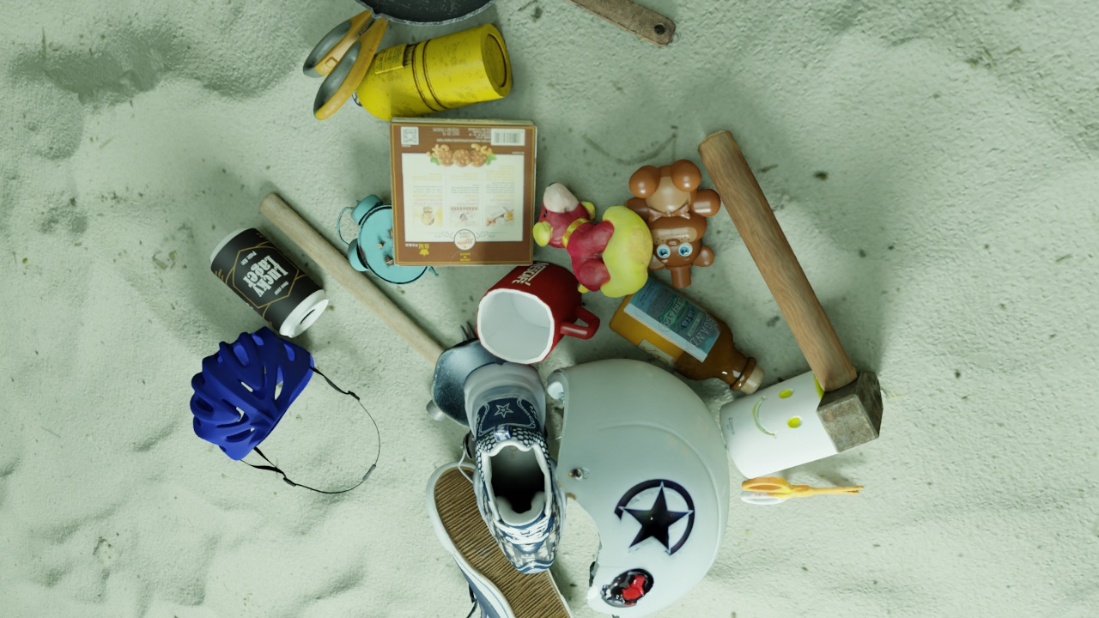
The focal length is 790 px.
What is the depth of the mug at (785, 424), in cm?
78.0
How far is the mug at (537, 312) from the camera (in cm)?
81.4
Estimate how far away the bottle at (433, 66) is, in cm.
78.3
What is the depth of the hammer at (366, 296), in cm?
92.4
